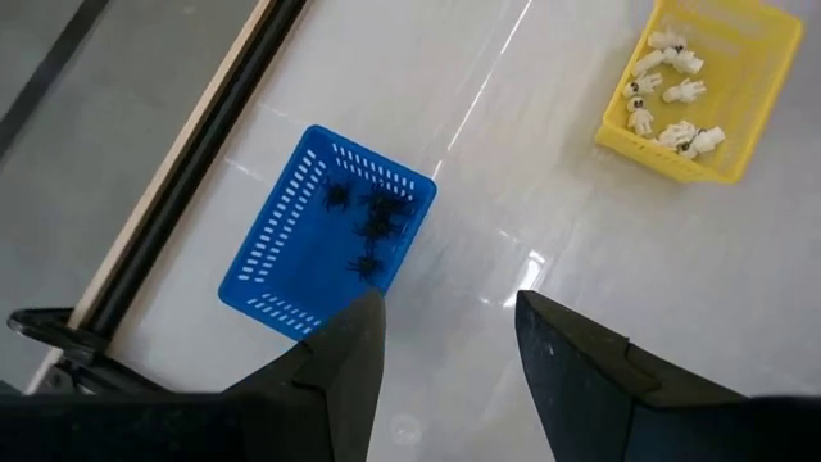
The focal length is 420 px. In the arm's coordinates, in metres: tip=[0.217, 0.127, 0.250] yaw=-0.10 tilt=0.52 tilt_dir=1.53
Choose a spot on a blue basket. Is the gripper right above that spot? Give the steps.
Blue basket: pixel (289, 284)
Spot straight below the gripper: (438, 308)
Gap right in the picture ≈ -0.130 m
Gap up in the picture ≈ 0.020 m
Picture right, in the arm's axes = (cos(yaw), sin(yaw)) = (cos(-0.10), sin(-0.10)) = (0.995, -0.100)
Picture up, in the arm's axes = (-sin(yaw), cos(yaw)) = (0.100, 0.995)
Move = gap right · picture right + gap up · picture up = -0.130 · (0.995, -0.100) + 0.020 · (0.100, 0.995) = (-0.127, 0.033) m
New position = tip + move = (0.217, 0.127) + (-0.127, 0.033) = (0.090, 0.160) m
Distance to move = √((-0.127)² + 0.033²) = 0.131 m
Lined up (within 0.02 m)? 0.131 ≥ 0.02, so no
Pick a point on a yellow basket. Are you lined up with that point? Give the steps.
Yellow basket: pixel (742, 34)
Spot straight below the gripper: (438, 308)
Gap right in the picture ≈ 0.265 m
Gap up in the picture ≈ 0.232 m
Picture right, in the arm's axes = (cos(yaw), sin(yaw)) = (cos(-0.10), sin(-0.10)) = (0.995, -0.100)
Picture up, in the arm's axes = (-sin(yaw), cos(yaw)) = (0.100, 0.995)
Move = gap right · picture right + gap up · picture up = 0.265 · (0.995, -0.100) + 0.232 · (0.100, 0.995) = (0.287, 0.204) m
New position = tip + move = (0.217, 0.127) + (0.287, 0.204) = (0.504, 0.331) m
Distance to move = √(0.287² + 0.204²) = 0.352 m
Lined up (within 0.02 m)? 0.352 ≥ 0.02, so no
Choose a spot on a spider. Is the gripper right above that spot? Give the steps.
Spider: pixel (366, 265)
Spot straight below the gripper: (438, 308)
Gap right in the picture ≈ -0.062 m
Gap up in the picture ≈ 0.037 m
Picture right, in the arm's axes = (cos(yaw), sin(yaw)) = (cos(-0.10), sin(-0.10)) = (0.995, -0.100)
Picture up, in the arm's axes = (-sin(yaw), cos(yaw)) = (0.100, 0.995)
Move = gap right · picture right + gap up · picture up = -0.062 · (0.995, -0.100) + 0.037 · (0.100, 0.995) = (-0.058, 0.043) m
New position = tip + move = (0.217, 0.127) + (-0.058, 0.043) = (0.159, 0.170) m
Distance to move = √((-0.058)² + 0.043²) = 0.072 m
Lined up (within 0.02 m)? 0.072 ≥ 0.02, so no
